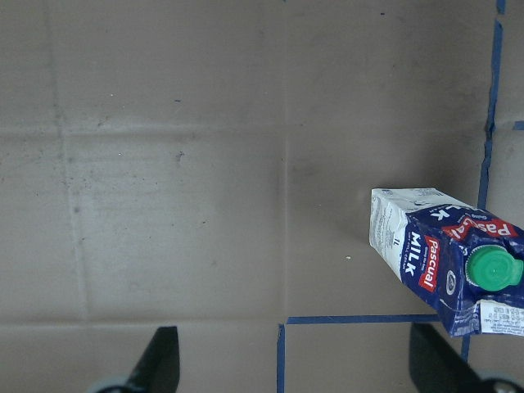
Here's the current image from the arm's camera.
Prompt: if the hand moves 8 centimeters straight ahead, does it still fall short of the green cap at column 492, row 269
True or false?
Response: True

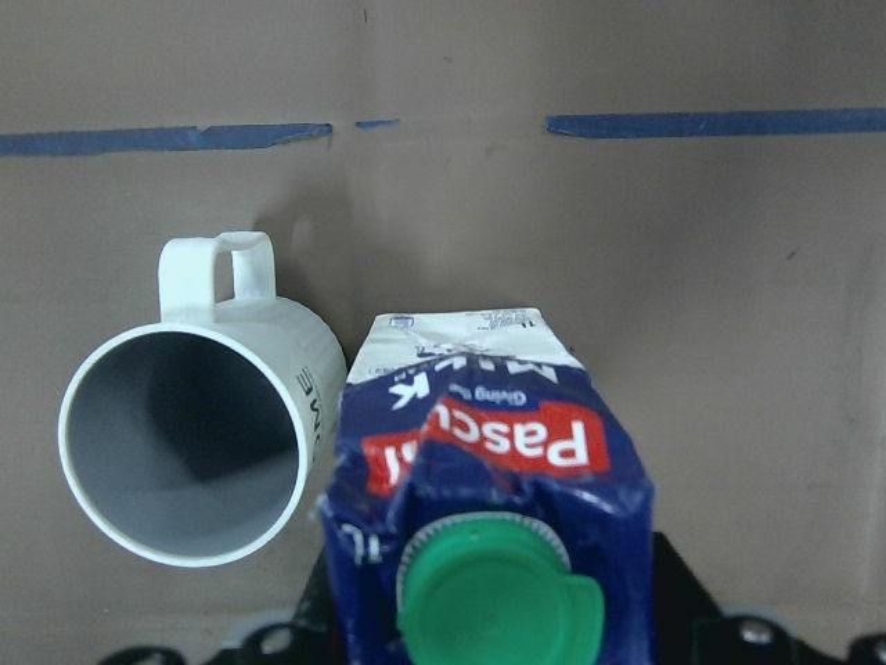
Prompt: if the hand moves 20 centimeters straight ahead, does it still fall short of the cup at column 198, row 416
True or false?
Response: False

